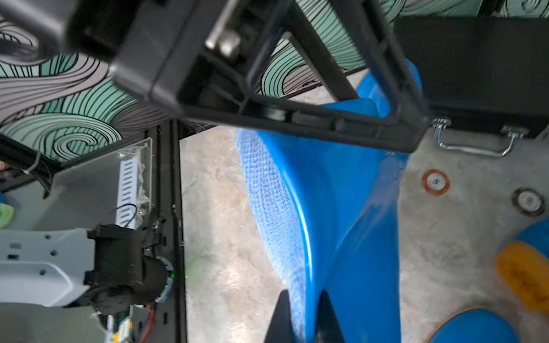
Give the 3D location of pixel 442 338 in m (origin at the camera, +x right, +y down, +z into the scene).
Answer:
(0.196, 0.180, 0.300)

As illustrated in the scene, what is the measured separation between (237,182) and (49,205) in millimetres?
404

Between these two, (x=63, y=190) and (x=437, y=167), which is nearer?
(x=437, y=167)

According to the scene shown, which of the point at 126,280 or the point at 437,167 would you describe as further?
the point at 437,167

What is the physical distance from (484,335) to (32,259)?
0.480m

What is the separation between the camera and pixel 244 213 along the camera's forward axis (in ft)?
1.520

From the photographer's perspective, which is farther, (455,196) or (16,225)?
(16,225)

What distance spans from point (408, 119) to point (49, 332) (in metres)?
0.596

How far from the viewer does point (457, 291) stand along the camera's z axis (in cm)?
33.8

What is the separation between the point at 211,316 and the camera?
1.341 feet

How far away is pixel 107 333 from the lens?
435 millimetres

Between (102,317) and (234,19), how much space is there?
1.703 feet

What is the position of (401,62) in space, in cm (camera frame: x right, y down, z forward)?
(4.2, -3.4, 8.2)

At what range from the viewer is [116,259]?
1.146 feet

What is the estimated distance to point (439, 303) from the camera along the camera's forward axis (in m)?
0.337

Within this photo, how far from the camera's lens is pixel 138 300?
0.387 m

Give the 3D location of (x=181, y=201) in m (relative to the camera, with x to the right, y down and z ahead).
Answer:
(-0.169, 0.050, 0.512)

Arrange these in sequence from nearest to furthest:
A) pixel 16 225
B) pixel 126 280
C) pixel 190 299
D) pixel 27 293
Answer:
1. pixel 27 293
2. pixel 126 280
3. pixel 190 299
4. pixel 16 225

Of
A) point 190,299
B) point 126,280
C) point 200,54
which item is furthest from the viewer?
point 190,299

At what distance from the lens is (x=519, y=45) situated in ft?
1.312

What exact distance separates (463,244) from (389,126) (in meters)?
0.369

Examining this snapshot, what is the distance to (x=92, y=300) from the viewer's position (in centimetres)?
33.8

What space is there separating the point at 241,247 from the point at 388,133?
1.255 feet
